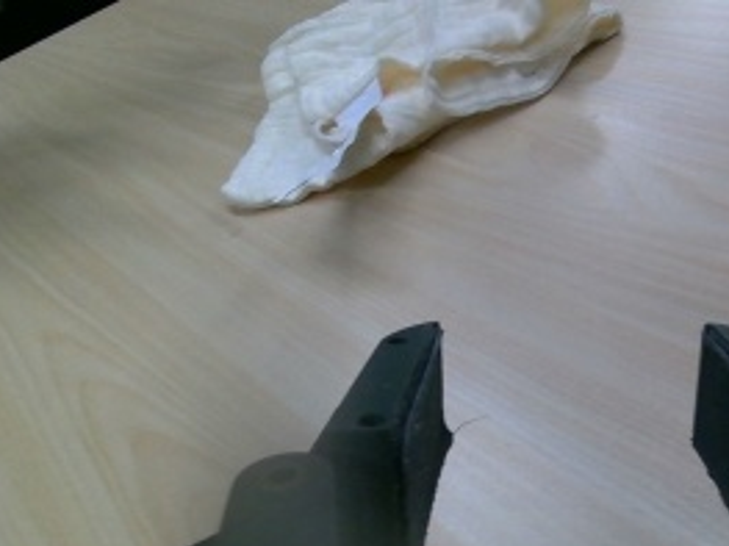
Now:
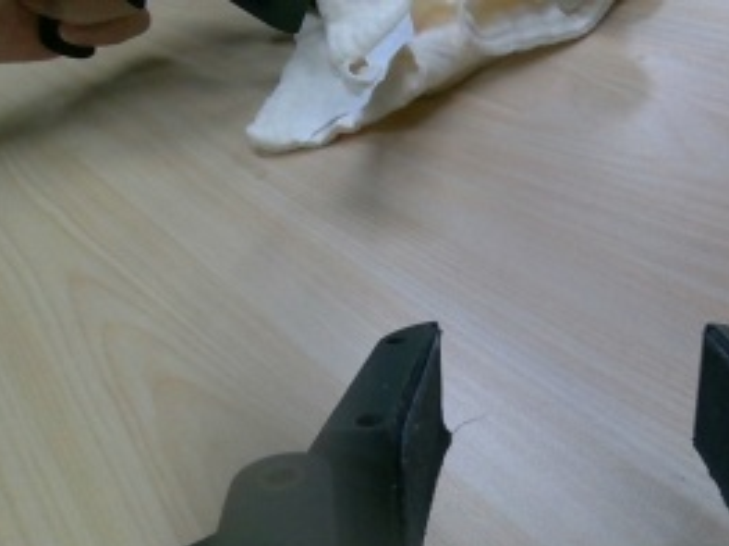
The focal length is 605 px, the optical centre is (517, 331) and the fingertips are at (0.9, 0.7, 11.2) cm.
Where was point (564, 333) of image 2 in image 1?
[527, 378]
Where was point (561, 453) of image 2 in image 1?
[528, 492]
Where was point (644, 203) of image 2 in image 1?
[600, 253]
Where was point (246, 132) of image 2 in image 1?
[221, 191]
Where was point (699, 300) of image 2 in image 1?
[653, 344]
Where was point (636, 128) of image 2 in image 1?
[591, 183]
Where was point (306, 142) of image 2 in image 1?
[280, 200]
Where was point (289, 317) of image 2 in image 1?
[266, 369]
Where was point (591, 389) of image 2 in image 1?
[555, 430]
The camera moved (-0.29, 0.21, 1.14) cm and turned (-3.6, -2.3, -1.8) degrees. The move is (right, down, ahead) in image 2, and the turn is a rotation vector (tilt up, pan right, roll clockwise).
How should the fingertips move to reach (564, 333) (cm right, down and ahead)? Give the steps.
Match in image 1: (527, 378)
Lens distortion: small, but there's too little parallax to triangulate reliably
Depth by eye ≈ 16.6 cm
Right of the camera = (x − centre x) × depth / focal length = (564 − 517) × 16.6 / 605 = 1.3 cm
Down from the camera = (y − centre y) × depth / focal length = (333 − 331) × 16.6 / 605 = 0.1 cm
From the fingertips = (right, down, depth) − fingertips = (1.3, 0.1, 16.6) − (0.9, 0.7, 11.2) = (0.4, -0.6, 5.4) cm
Would closing now pinch that exact spot? no
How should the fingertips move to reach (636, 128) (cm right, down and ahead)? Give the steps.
Match in image 1: (591, 183)
Lens distortion: small
Without the rotation = (591, 183) rotated by (3.6, 2.3, 1.8) degrees = (623, 144)
Disparity in y = 144 − 128 = 16 px
Pixels from centre = 144 − 331 = -187 px
Depth = (focal length × move down − pixels from centre × move ahead) / disparity = (605 × 0.21 − (-187) × 1.14) / 16 = (127.05 − (-213.18)) / 16 = 340.23 / 16 = 21.3 cm
Right of the camera = (x − centre x) × depth / focal length = (636 − 517) × 21.3 / 605 = 4.2 cm
Down from the camera = (y − centre y) × depth / focal length = (128 − 331) × 21.3 / 605 = -7.1 cm
From the fingertips = (right, down, depth) − fingertips = (4.2, -7.1, 21.3) − (0.9, 0.7, 11.2) = (3.3, -7.8, 10.1) cm
Would closing now pinch that exact spot? no
